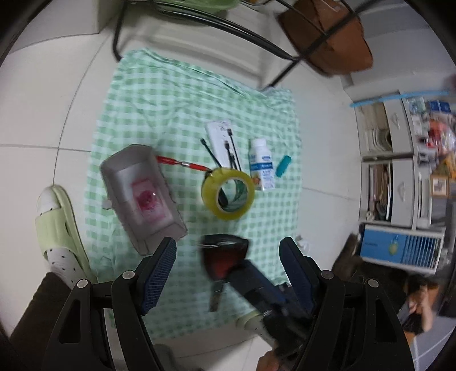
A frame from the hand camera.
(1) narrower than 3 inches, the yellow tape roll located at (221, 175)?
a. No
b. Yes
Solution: a
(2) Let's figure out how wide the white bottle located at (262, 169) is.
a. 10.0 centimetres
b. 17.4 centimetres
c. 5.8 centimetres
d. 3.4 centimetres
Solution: c
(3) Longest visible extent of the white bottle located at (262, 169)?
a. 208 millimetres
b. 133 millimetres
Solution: b
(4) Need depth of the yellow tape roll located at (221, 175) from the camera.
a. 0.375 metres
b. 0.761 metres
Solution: a
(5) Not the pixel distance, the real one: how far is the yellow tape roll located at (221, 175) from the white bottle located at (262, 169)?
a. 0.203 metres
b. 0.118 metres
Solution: b
